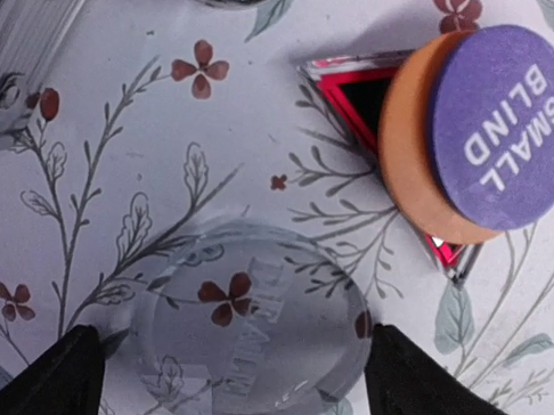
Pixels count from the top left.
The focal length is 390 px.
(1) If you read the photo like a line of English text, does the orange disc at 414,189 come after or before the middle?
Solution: after
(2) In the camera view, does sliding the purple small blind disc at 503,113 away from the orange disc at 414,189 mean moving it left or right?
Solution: right
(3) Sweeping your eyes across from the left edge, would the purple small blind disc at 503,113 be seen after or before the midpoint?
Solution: after
